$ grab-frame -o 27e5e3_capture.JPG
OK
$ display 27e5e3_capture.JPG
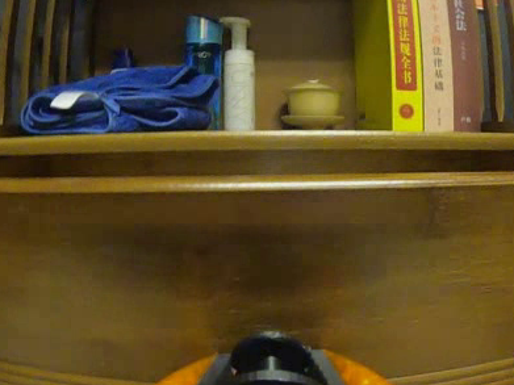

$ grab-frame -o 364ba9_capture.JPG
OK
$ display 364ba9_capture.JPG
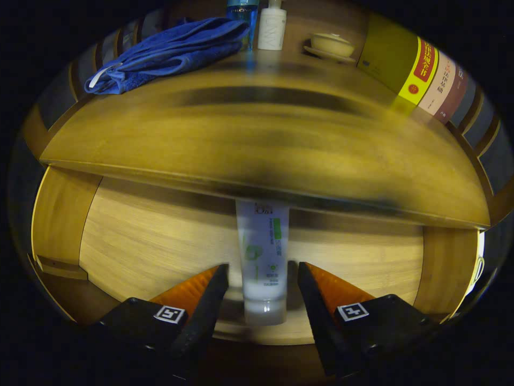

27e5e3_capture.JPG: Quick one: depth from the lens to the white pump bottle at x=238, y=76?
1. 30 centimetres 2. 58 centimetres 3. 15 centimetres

2

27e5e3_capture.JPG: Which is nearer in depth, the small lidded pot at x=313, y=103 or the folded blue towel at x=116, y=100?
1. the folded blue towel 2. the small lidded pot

1

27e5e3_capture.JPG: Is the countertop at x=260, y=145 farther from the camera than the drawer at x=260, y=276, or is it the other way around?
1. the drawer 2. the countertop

2

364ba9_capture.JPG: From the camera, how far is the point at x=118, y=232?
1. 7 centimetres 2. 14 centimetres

2

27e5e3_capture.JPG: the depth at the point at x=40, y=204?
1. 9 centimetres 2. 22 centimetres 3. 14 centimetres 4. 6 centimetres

3

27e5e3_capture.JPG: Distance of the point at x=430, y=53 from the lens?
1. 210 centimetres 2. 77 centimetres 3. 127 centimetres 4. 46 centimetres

4

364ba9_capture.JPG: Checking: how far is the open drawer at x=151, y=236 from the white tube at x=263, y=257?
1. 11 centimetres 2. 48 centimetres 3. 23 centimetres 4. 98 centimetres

1

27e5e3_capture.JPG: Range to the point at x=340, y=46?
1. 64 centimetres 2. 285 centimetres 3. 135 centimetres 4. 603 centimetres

1

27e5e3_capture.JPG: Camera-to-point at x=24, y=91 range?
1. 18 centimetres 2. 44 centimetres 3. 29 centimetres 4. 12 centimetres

2

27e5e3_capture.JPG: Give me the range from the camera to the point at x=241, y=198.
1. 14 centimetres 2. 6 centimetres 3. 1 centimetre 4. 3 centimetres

1

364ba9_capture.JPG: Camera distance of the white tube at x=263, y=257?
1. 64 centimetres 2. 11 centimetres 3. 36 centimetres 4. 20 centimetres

2

